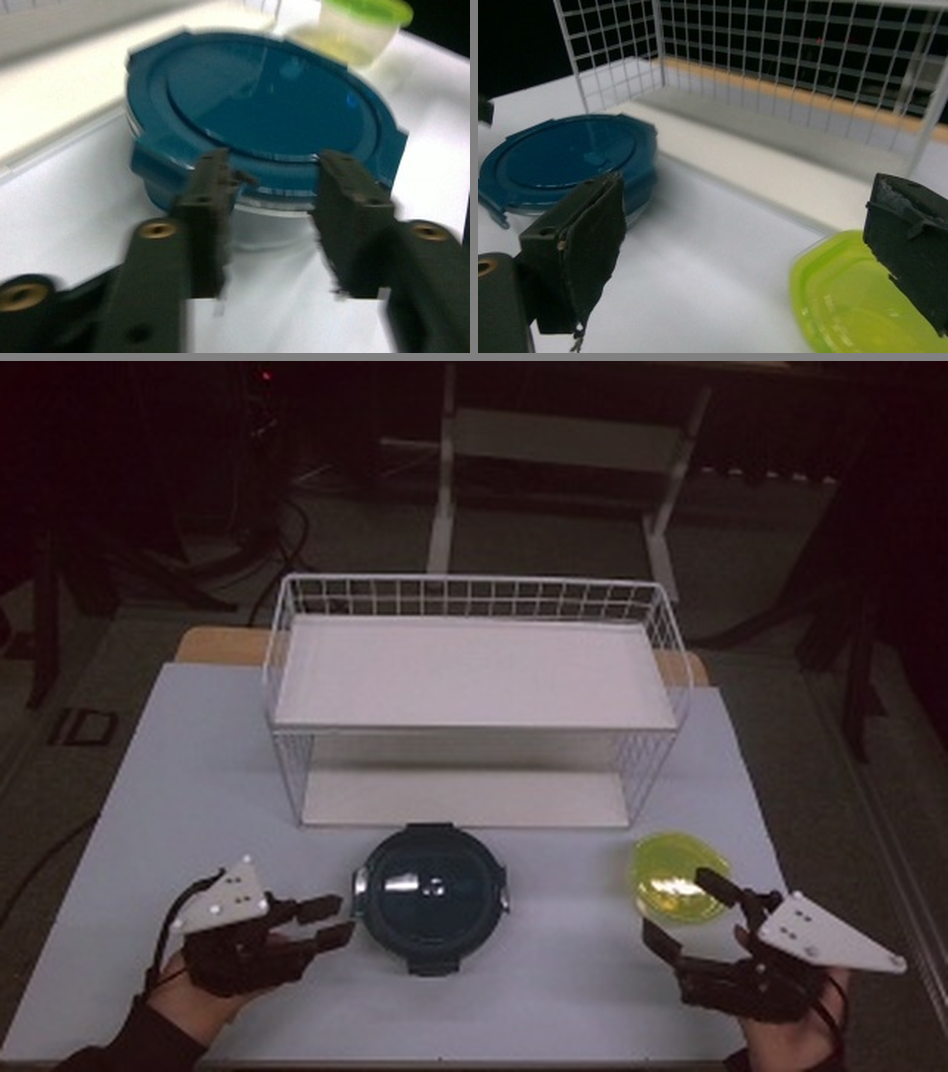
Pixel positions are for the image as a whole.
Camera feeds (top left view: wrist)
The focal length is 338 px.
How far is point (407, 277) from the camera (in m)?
0.065
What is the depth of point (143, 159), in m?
0.133
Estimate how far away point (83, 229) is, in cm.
18.0
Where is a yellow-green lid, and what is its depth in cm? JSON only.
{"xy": [368, 2], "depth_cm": 39.0}
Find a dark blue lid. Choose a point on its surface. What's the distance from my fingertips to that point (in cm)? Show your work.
Where the fingertips would meet: at (270, 188), depth ~ 11.4 cm
Dark blue lid: at (262, 96), depth ~ 18.3 cm
Forward = object depth - fingertip depth = 18.3 - 11.4 = 6.9 cm
Right of the fingertips ~ 0.2 cm
Down from the fingertips ~ -4.5 cm
Distance = sqrt(forward**2 + right**2 + down**2) = sqrt(6.9**2 + 0.2**2 + (-4.5)**2) = 8.2 cm
